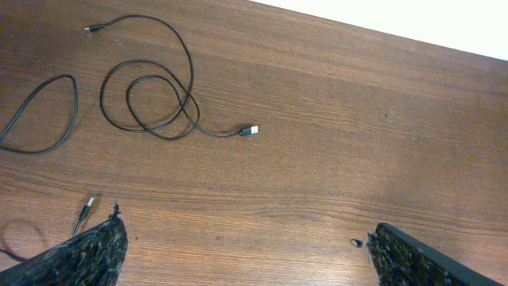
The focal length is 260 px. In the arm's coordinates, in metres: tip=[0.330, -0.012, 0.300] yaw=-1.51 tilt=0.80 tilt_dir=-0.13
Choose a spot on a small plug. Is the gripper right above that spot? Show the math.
Small plug: pixel (248, 131)
Going straight down, the gripper lands at: (213, 231)
Gap right in the picture ≈ 0.047 m
Gap up in the picture ≈ 0.159 m
Picture right, in the arm's axes = (cos(yaw), sin(yaw)) = (cos(-1.51), sin(-1.51)) = (0.061, -0.998)
Picture up, in the arm's axes = (-sin(yaw), cos(yaw)) = (0.998, 0.061)
Move = gap right × picture right + gap up × picture up = 0.047 × (0.061, -0.998) + 0.159 × (0.998, 0.061) = (0.162, -0.037) m
New position = tip + move = (0.330, -0.012) + (0.162, -0.037) = (0.492, -0.049) m
Distance to move = √(0.162² + (-0.037)²) = 0.166 m
Lined up (within 0.02 m)? 0.166 ≥ 0.02, so no
